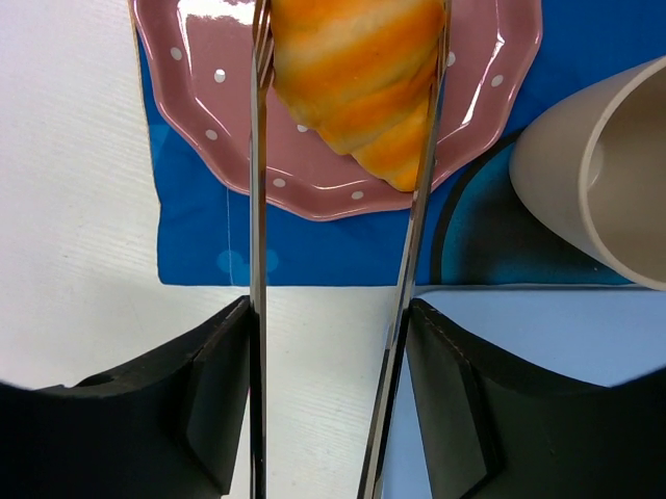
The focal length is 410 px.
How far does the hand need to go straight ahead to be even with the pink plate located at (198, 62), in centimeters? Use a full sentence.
Along the tool axis, the pink plate located at (198, 62) sits beyond the tool tip by 13.3 centimeters.
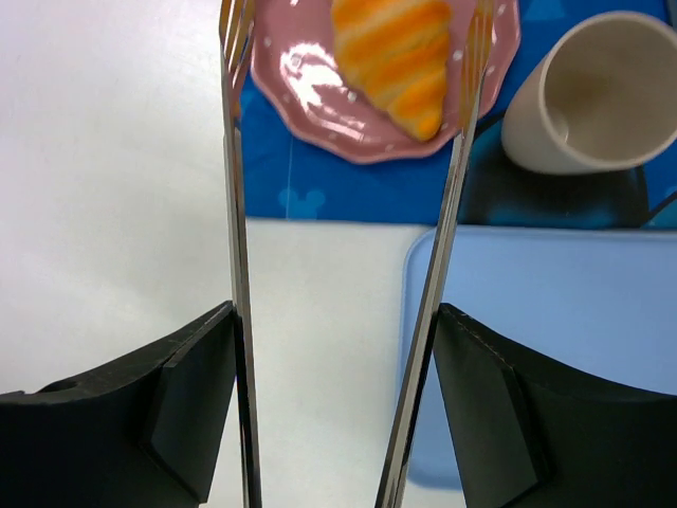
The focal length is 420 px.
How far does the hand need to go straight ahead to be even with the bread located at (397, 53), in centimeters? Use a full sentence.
Along the tool axis, the bread located at (397, 53) sits beyond the tool tip by 18.6 centimeters.
